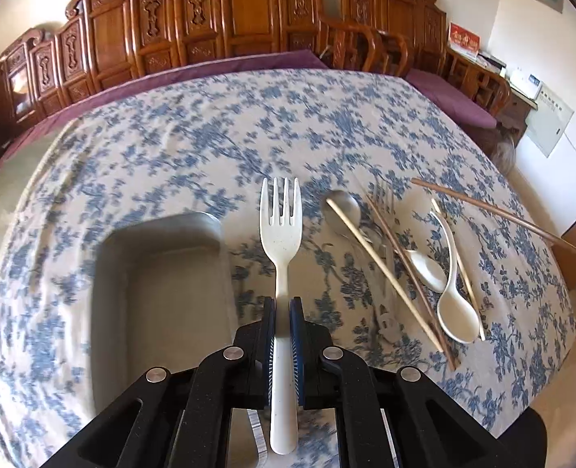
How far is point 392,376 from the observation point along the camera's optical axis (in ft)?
0.227

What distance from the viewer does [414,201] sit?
29.9cm

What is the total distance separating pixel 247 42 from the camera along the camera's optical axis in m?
0.928

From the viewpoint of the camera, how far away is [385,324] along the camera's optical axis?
0.206 meters

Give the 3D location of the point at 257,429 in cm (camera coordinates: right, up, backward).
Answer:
(-2.3, -15.3, -15.1)

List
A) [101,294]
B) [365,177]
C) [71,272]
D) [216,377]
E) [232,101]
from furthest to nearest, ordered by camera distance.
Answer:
[232,101] > [365,177] > [71,272] > [101,294] > [216,377]

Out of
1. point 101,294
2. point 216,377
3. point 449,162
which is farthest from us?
point 449,162

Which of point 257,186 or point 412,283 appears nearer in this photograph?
point 412,283

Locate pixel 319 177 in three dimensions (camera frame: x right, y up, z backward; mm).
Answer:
(41, 73, -312)

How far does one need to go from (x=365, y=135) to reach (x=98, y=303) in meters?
0.422

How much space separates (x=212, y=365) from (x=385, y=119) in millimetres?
489

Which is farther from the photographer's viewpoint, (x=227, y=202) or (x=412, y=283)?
(x=227, y=202)

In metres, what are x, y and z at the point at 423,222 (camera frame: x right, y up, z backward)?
(0.169, 0.015, -0.280)

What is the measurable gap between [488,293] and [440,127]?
0.384 metres

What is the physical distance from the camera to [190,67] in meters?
0.886

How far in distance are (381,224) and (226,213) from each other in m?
0.175

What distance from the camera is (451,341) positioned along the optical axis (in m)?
0.196

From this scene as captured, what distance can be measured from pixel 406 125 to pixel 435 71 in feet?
4.140

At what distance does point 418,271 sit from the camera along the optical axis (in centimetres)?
22.9

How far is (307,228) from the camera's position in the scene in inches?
10.47

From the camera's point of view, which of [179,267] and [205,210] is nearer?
[179,267]

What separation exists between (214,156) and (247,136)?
0.065 metres

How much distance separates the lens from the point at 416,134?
40.2 cm
